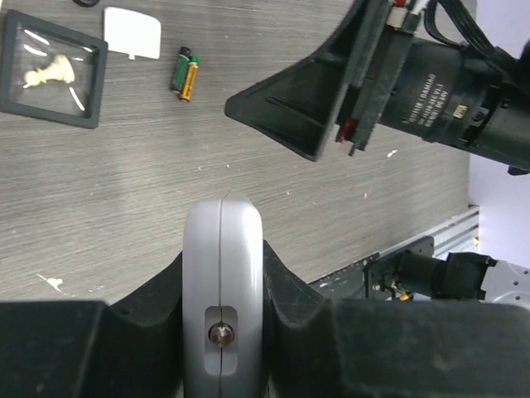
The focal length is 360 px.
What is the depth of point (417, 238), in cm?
63.5
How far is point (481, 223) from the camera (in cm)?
76.6
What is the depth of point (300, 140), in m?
0.24
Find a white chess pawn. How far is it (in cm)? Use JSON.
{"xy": [59, 70], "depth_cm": 26.5}
